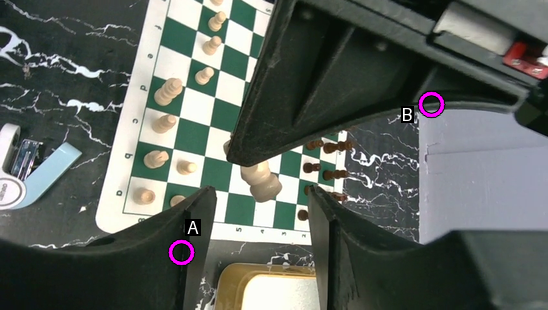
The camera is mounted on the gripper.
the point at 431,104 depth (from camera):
11.1cm
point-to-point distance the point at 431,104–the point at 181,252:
10.8cm
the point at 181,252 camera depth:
9.1cm
